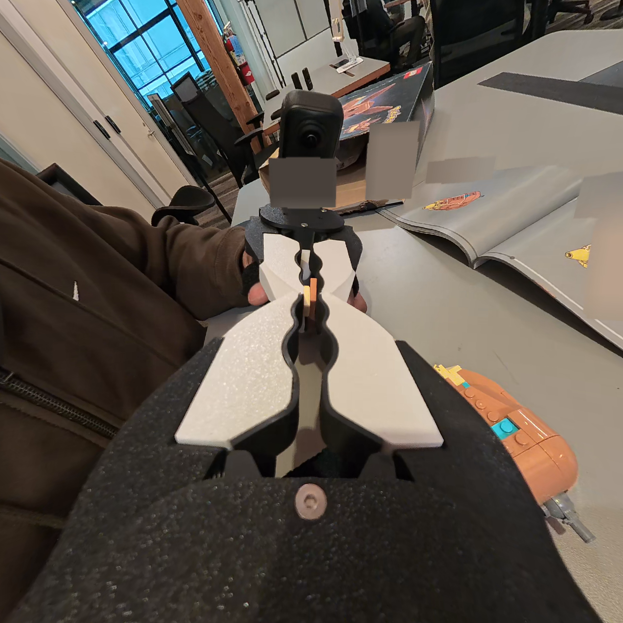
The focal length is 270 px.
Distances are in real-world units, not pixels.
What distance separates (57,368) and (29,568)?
12.3 centimetres

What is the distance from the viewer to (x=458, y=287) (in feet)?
0.848

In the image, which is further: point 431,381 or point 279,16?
point 279,16

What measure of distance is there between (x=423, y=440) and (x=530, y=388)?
0.562 ft

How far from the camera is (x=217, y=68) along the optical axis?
2245 mm

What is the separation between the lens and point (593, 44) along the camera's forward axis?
46.1 centimetres

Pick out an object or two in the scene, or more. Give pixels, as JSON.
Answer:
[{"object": "open booklet", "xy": [513, 232]}]

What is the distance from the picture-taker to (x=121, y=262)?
31.2cm

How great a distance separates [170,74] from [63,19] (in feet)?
5.701

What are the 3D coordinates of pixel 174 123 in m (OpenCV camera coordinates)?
(-0.733, -1.016, 1.468)

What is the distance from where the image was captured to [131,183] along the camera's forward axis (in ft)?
9.083

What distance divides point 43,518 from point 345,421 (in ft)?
0.755

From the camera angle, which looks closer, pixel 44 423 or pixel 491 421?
pixel 491 421

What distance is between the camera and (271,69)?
485.0cm

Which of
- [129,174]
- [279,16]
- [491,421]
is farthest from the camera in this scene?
[279,16]

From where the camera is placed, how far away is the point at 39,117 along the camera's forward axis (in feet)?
6.750

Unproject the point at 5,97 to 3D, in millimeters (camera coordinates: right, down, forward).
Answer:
(-2090, -1462, 1865)

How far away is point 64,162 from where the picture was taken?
6.978 feet
